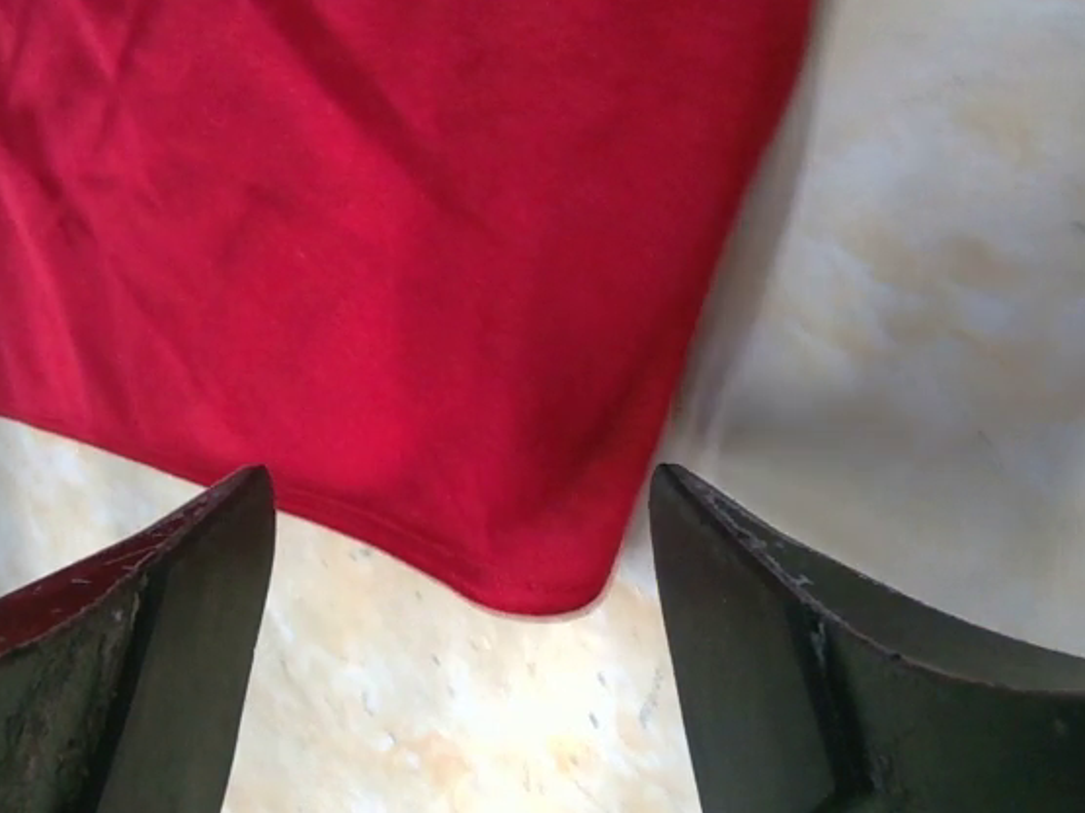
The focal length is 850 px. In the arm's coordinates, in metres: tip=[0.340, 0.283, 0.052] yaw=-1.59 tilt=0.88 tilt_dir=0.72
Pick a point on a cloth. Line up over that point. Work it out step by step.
Cloth: pixel (309, 151)
Going straight down, the gripper lands at: (566, 434)
Error right in the image ≈ -0.074 m
Error up in the image ≈ 0.055 m
Image right, in the arm's axes = (cos(yaw), sin(yaw)) = (cos(-1.59), sin(-1.59)) = (-0.019, -1.000)
Image up, in the arm's axes = (-sin(yaw), cos(yaw)) = (1.000, -0.019)
Move = error right × image right + error up × image up = -0.074 × (-0.019, -1.000) + 0.055 × (1.000, -0.019) = (0.056, 0.073) m
Goal = tip + move = (0.340, 0.283) + (0.056, 0.073) = (0.396, 0.356) m
Length of the move = √(0.056² + 0.073²) = 0.092 m
Lined up before moving (within 0.02 m)? 0.092 ≥ 0.02, so no
